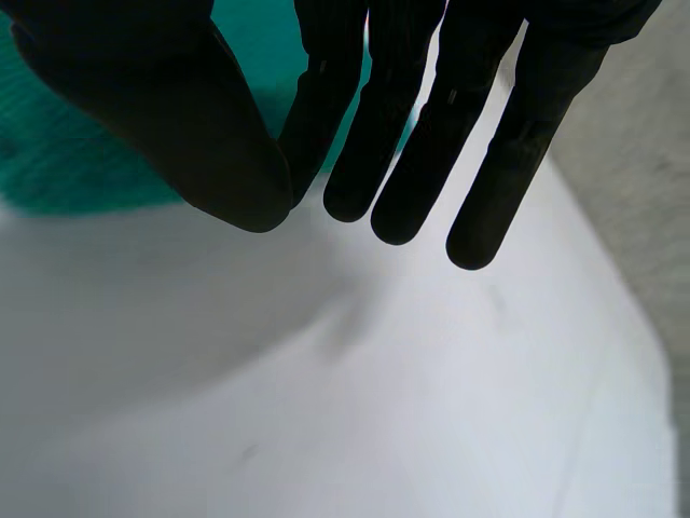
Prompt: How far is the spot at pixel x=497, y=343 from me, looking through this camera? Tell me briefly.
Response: About 26.7 cm.

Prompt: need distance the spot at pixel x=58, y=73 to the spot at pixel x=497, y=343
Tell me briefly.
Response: Looks like 26.1 cm.

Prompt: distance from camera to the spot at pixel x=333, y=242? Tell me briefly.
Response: The camera is 20.3 cm from the spot at pixel x=333, y=242.

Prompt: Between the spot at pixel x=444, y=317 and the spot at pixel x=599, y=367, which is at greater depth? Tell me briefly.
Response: The spot at pixel x=599, y=367 is more distant.

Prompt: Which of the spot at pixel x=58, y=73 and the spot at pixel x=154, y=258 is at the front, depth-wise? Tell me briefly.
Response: Closer: the spot at pixel x=58, y=73

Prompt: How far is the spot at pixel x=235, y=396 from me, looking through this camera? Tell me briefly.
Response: Somewhere near 13.9 cm.

